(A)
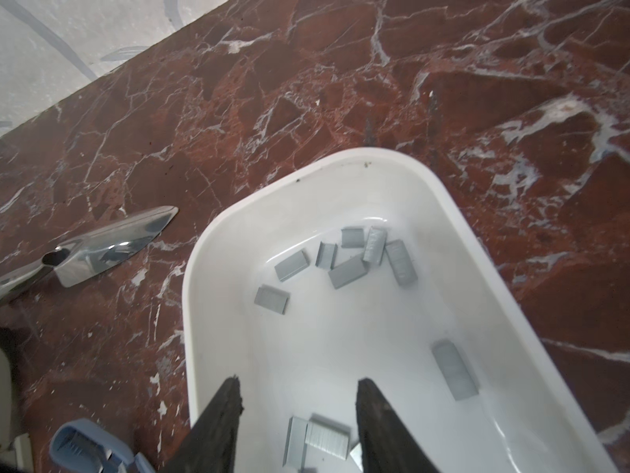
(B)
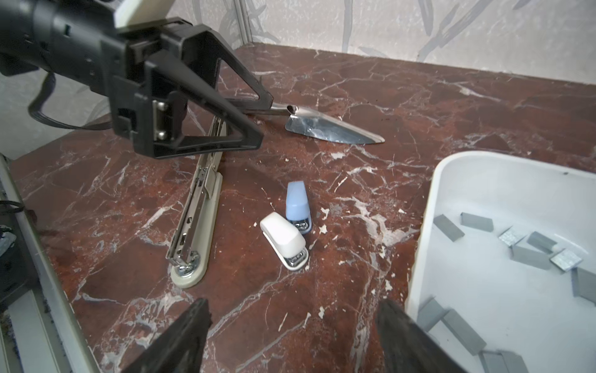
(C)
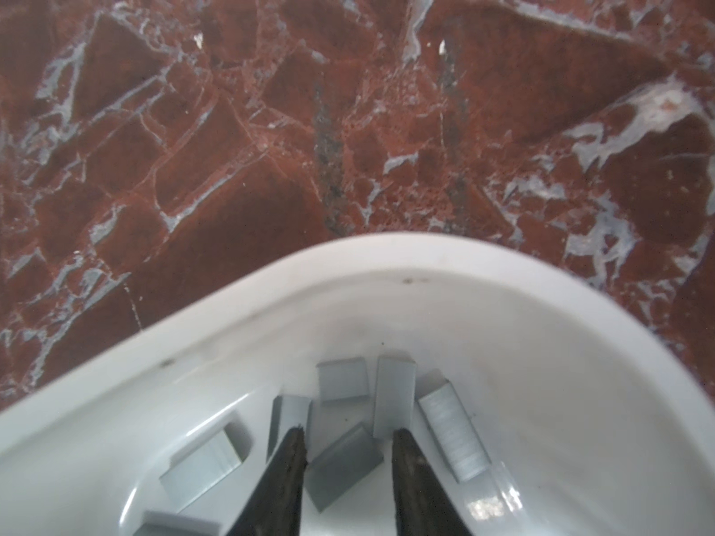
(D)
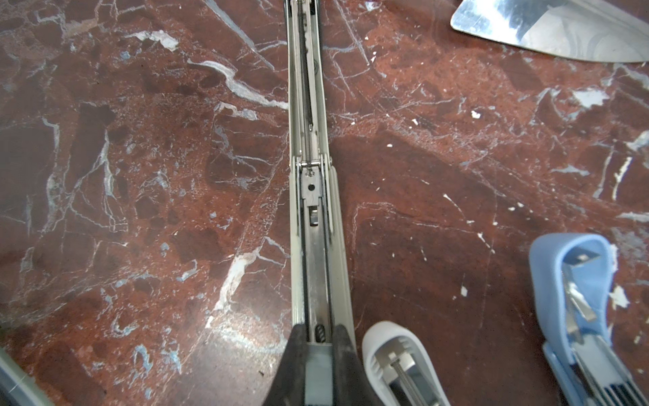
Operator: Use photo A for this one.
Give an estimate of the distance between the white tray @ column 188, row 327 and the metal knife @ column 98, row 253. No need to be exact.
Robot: 21 cm.
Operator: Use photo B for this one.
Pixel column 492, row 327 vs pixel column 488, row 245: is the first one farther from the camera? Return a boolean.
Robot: False
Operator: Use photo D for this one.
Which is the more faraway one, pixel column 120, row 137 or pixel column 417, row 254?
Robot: Pixel column 120, row 137.
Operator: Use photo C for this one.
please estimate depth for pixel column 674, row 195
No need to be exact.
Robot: 12 cm.
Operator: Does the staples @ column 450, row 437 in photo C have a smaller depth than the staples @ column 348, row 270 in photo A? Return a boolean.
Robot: True
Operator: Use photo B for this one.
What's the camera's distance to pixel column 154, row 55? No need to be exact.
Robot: 12 cm.
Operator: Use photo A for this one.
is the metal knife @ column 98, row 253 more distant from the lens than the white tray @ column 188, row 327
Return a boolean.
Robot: True
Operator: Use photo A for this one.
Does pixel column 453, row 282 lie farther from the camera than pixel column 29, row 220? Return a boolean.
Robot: False
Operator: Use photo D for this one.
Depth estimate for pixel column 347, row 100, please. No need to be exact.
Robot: 17 cm.
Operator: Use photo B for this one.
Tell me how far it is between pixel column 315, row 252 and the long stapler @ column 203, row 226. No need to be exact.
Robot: 14 cm.
